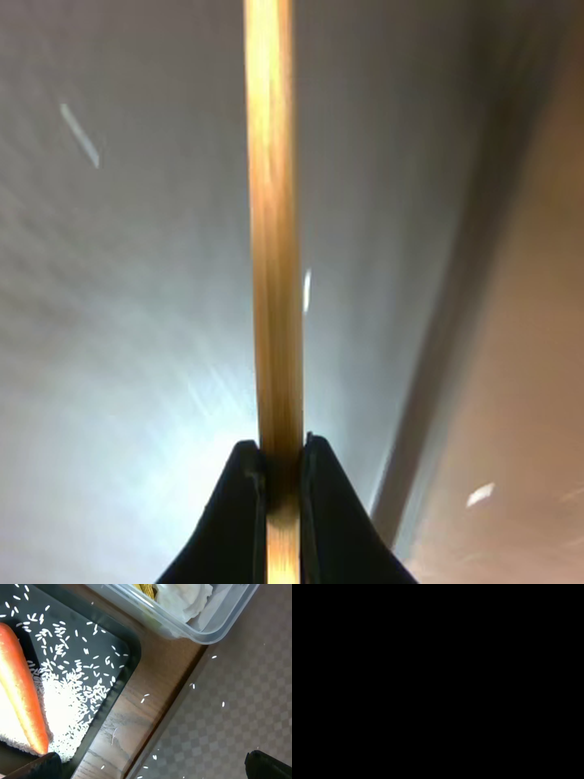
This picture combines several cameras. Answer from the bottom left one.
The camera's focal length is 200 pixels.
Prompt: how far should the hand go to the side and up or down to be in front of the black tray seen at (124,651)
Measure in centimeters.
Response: Move 3.5 cm to the left and 1.5 cm up to align with the black tray seen at (124,651).

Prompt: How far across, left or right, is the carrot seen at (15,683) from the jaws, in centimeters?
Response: 13.7 cm to the left.

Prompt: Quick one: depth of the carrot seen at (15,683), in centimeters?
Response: The camera is 19.2 cm from the carrot seen at (15,683).

